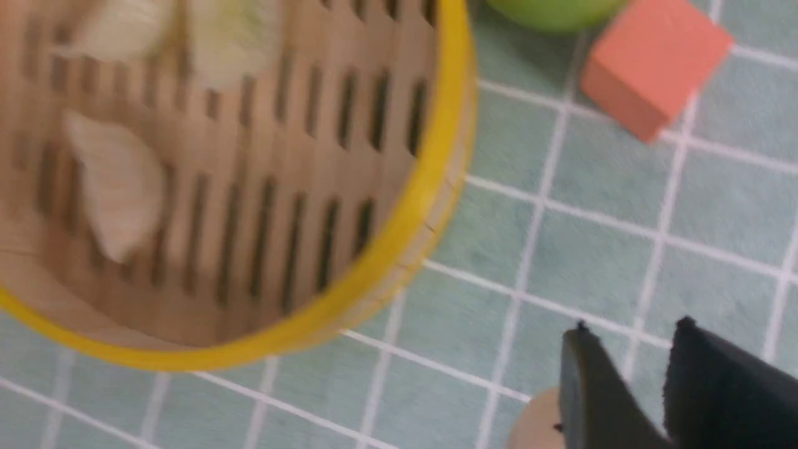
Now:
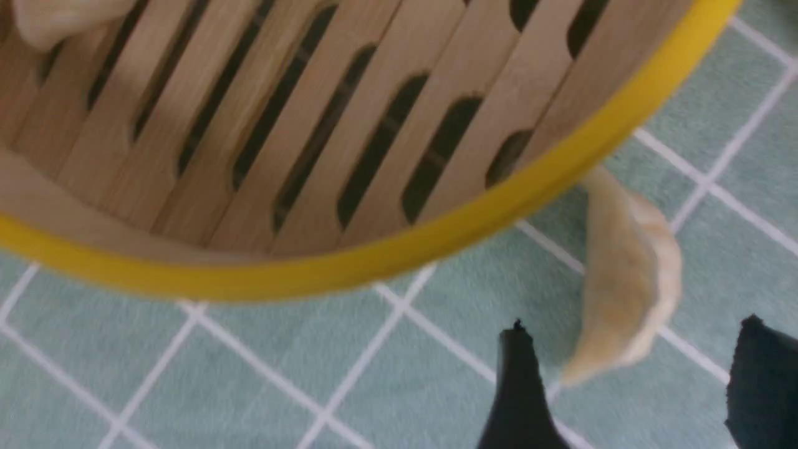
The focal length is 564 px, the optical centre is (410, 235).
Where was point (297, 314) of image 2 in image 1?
[325, 376]
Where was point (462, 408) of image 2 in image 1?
[448, 402]
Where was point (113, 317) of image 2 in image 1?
[214, 417]
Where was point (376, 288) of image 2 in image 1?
[369, 342]
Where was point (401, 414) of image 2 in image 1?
[411, 420]
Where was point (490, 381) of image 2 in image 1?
[460, 378]
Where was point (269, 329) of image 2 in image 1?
[311, 392]
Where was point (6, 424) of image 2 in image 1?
out of view
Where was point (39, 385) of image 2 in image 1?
out of view
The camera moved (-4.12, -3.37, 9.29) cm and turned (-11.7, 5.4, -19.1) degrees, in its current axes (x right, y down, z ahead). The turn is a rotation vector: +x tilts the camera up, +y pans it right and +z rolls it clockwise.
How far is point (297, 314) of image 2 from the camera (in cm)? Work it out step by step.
Same point in image 1: (325, 376)
Lens distortion: small
Without the rotation = (325, 376) rotated by (11.7, -5.4, 19.1) degrees = (250, 218)
Shift in y = 218 - 314 = -96 px
Pixels from centre = 218 - 235 = -17 px
Depth = (focal length · move down - pixels from centre · move ahead) / shift = (564 · (-3.37) - (-17) · 9.29) / (-96) = (-1900.68 - (-157.93)) / (-96) = -1742.75 / (-96) = 18.2 cm
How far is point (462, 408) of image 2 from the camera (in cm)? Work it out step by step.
Same point in image 1: (448, 402)
Lens distortion: small
Without the rotation = (448, 402) rotated by (11.7, -5.4, 19.1) degrees = (359, 279)
Shift in y = 279 - 408 = -129 px
Pixels from centre = 279 - 235 = 44 px
Depth = (focal length · move down - pixels from centre · move ahead) / shift = (564 · (-3.37) - 44 · 9.29) / (-129) = (-1900.68 - 408.76) / (-129) = -2309.44 / (-129) = 17.9 cm
